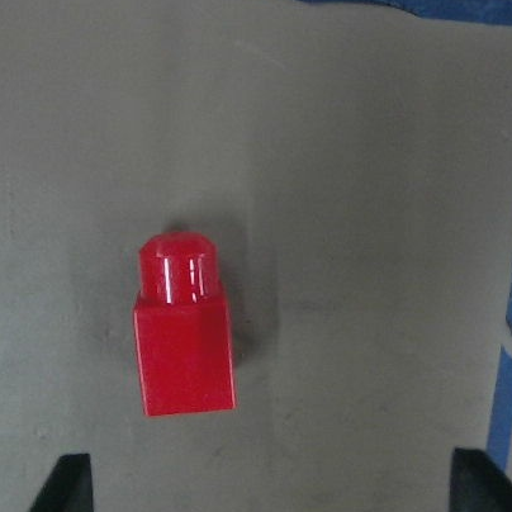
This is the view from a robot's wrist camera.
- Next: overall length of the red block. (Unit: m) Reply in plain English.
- The longest measurement of the red block is around 0.059 m.
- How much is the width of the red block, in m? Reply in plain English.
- The red block has a width of 0.030 m.
